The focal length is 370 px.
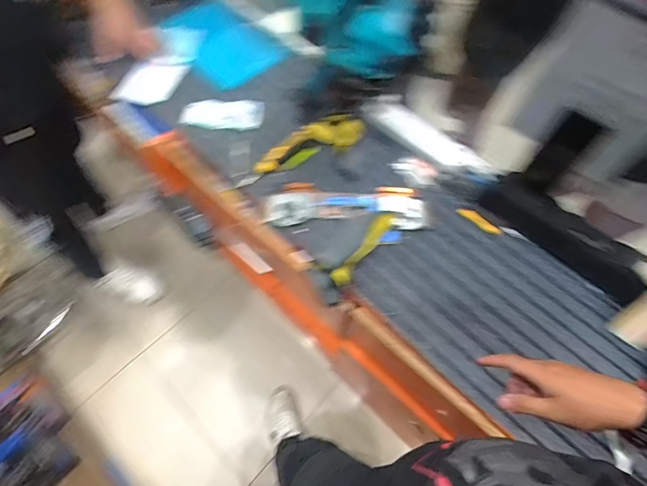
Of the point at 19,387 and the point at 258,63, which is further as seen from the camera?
the point at 19,387

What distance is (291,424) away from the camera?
124.1 centimetres

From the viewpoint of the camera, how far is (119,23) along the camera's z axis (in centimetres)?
94.5

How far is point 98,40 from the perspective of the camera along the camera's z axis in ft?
3.147

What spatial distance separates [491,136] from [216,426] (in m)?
1.285

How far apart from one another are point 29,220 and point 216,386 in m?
0.831

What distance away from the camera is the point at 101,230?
1441mm

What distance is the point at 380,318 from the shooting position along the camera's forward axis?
0.717m

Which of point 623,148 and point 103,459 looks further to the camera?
point 103,459

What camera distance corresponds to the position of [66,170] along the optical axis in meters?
1.345

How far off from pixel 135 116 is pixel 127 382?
0.970 meters

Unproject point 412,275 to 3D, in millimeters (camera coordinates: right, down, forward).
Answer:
(180, 67, 759)

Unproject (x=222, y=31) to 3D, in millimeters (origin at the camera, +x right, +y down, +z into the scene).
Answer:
(-288, -606, 1070)

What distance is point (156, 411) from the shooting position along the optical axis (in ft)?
4.274

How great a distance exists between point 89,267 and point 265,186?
3.243 ft

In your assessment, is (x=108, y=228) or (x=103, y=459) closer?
(x=103, y=459)

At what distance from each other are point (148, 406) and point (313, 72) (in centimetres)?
121.6

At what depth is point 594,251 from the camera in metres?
0.728

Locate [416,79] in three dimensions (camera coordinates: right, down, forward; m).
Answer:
(0.451, -0.792, 1.804)

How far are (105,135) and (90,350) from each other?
2.674ft

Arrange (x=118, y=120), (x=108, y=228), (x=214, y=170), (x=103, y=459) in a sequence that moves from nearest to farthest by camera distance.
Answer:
(x=214, y=170) → (x=118, y=120) → (x=103, y=459) → (x=108, y=228)

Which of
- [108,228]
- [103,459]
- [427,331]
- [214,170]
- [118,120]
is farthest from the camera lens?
[108,228]

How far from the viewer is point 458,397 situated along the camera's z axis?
0.664 m
